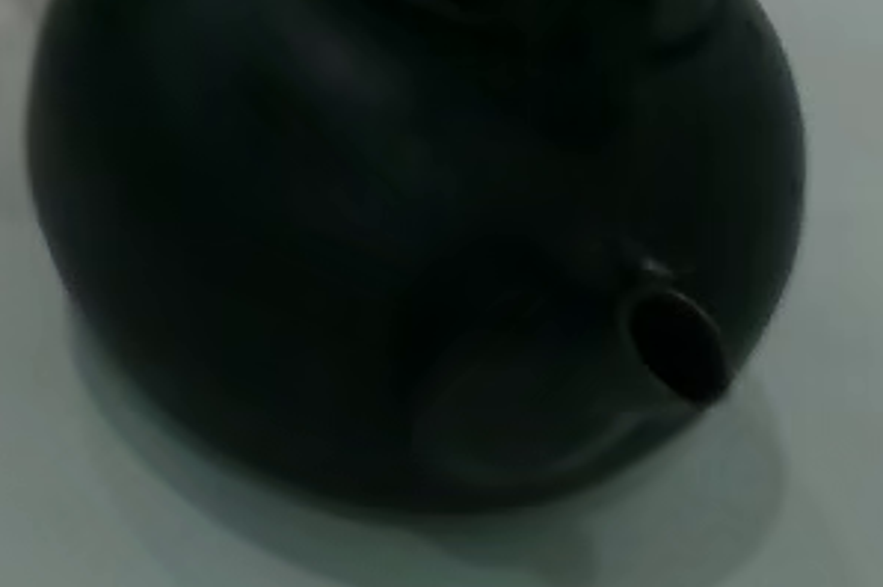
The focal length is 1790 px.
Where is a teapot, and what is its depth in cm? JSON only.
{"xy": [357, 200], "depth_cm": 24.4}
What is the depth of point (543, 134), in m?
0.241
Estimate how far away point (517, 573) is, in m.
0.308
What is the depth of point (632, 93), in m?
0.245
